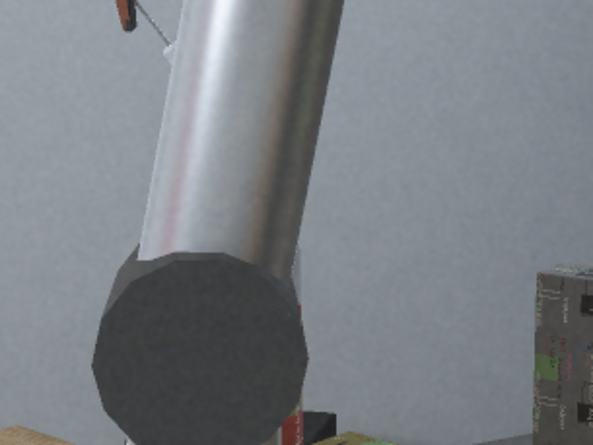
Is the point at (195, 426) at less than 56 cm from the camera? Yes or no? no
How much distance separates the camera from the point at (277, 67), in centimetres? 75.8
How much is the distance from the point at (166, 329) to the point at (209, 226), in centimetres? 5.6
